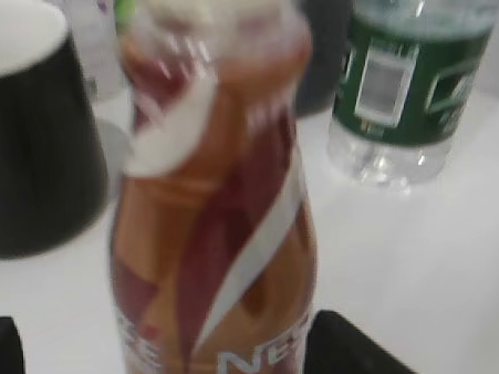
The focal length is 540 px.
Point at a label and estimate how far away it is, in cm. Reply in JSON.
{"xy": [405, 87], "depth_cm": 22.5}
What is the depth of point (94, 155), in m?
0.247
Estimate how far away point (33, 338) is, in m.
0.208
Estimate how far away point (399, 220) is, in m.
0.244
